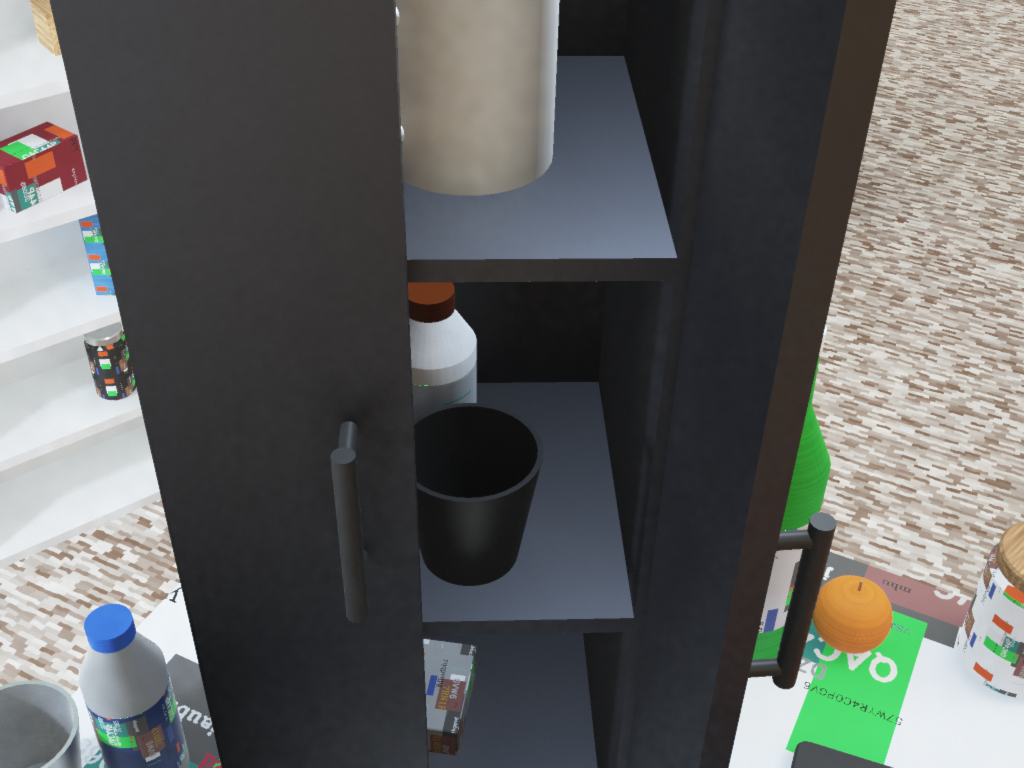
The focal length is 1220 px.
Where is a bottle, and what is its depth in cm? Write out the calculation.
Location: (129, 694)
Edge pixels: (85, 701), (170, 680)
Span in the image = sqrt((170 - 85)^2 + (701 - 680)^2) = 88 px
Real span ≈ 5.4 cm
Depth = focal length * real span / span in the image = 1220 * 5.4 / 88 = 74.9 cm
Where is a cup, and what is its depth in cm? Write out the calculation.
Location: (474, 468)
Edge pixels: (476, 403), (484, 583)
Span in the image = sqrt((484 - 476)^2 + (583 - 403)^2) = 180 px
Real span ≈ 10.1 cm
Depth = focal length * real span / span in the image = 1220 * 10.1 / 180 = 68.5 cm
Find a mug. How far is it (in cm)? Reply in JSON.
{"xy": [476, 92], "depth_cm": 53.4}
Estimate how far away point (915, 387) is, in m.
2.402
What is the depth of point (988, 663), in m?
0.927
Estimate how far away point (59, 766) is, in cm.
79.9
